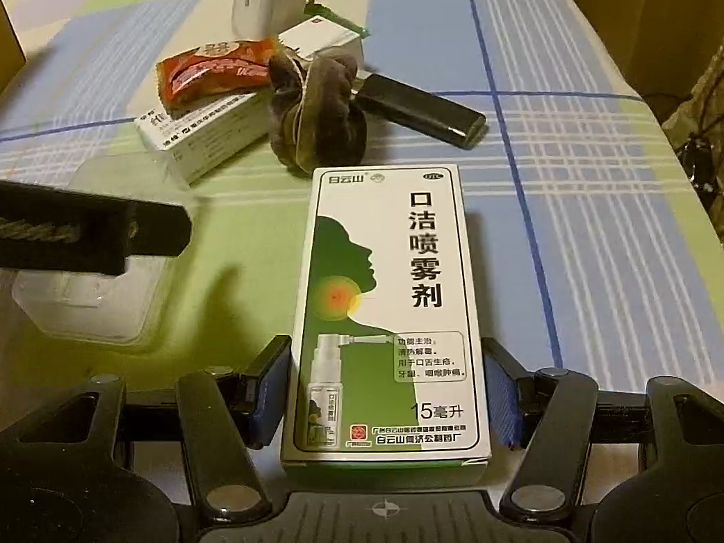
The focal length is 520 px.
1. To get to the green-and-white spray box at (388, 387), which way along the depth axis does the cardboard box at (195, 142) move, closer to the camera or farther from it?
closer
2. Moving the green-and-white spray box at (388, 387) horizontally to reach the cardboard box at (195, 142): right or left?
left
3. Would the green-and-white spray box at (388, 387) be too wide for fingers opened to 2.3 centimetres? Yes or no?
yes
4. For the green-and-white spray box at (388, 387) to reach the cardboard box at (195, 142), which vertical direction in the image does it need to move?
up
